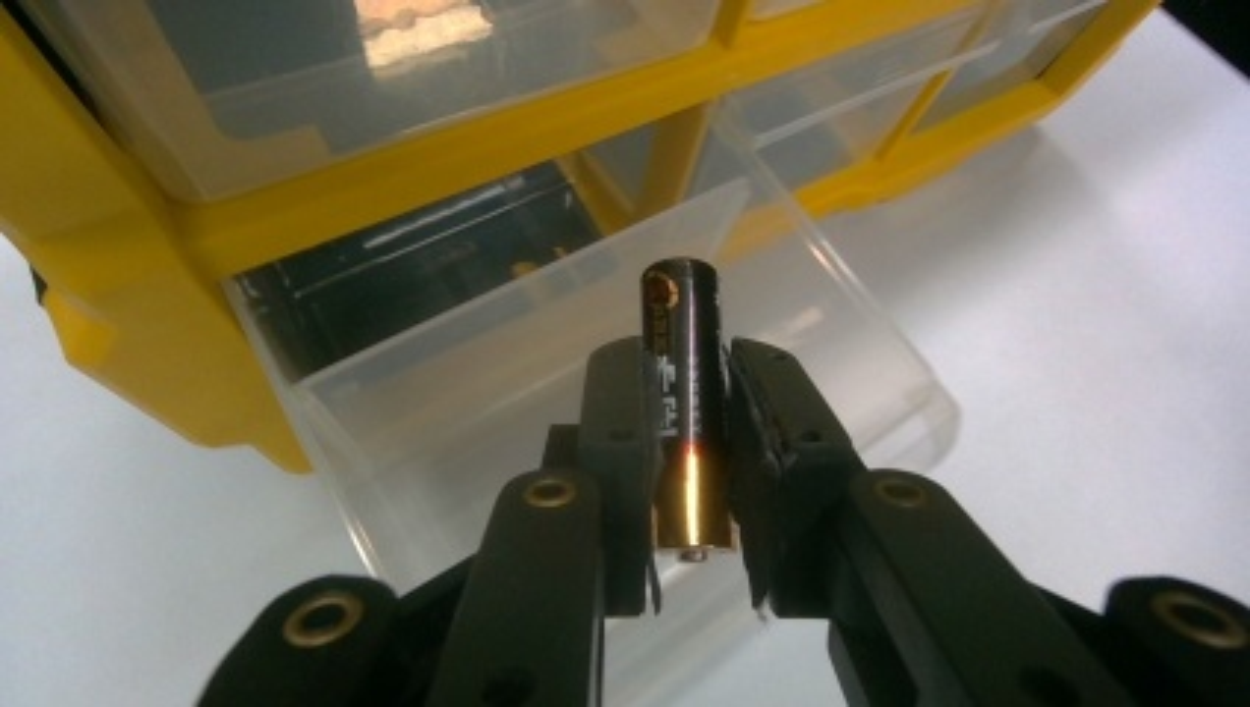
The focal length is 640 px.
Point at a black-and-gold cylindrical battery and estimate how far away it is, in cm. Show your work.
Position in the image: (679, 281)
Opposite edges: (678, 259), (696, 556)
Size in pixels = √((696 - 678)² + (556 - 259)²) = 298 px
Real size ≈ 4.3 cm
Distance = focal length · real size / size in pixels = 640 · 4.3 / 298 = 9.2 cm
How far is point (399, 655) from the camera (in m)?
0.060
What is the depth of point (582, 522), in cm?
6.5
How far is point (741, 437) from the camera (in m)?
0.087
